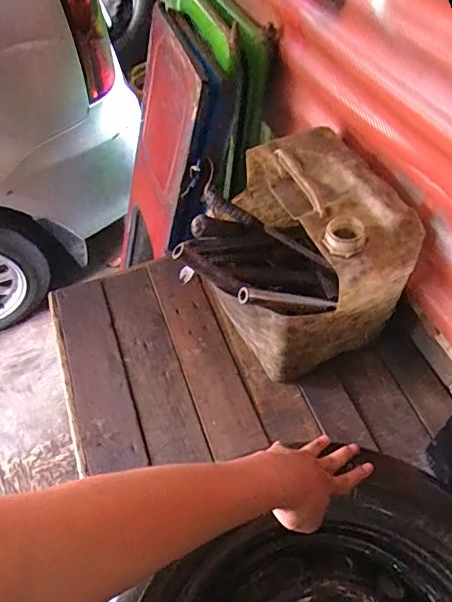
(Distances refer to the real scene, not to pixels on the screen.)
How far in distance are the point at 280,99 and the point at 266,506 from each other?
2.777 ft

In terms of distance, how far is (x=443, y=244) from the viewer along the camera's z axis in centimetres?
67.7

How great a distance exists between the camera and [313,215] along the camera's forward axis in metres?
0.70

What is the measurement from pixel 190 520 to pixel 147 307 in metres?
0.63

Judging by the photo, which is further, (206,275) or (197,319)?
(197,319)

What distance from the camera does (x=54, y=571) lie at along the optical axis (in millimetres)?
264

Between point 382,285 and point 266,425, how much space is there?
0.31 metres

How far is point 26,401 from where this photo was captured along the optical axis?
1.62 metres

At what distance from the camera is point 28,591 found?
0.840 ft

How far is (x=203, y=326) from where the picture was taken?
928 mm

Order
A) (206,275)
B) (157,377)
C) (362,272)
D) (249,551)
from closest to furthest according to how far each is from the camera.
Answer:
(249,551) → (362,272) → (206,275) → (157,377)

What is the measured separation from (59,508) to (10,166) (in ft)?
4.25

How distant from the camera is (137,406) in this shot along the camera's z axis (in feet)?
2.72

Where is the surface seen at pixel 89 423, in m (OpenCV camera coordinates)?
(-0.228, 0.206, 0.807)

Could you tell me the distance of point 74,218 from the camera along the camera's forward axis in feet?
5.18

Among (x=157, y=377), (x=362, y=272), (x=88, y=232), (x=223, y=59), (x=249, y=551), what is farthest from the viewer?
(x=88, y=232)

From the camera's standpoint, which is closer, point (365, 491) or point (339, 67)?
point (365, 491)

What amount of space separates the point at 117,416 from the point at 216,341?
8.81 inches

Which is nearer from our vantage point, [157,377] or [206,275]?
[206,275]

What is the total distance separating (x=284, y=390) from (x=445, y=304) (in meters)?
0.30

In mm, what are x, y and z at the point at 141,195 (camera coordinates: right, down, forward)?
(-227, -283, 1295)

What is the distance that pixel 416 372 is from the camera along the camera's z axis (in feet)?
2.78

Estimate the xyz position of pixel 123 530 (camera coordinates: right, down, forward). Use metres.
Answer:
(-0.063, 0.141, 0.297)
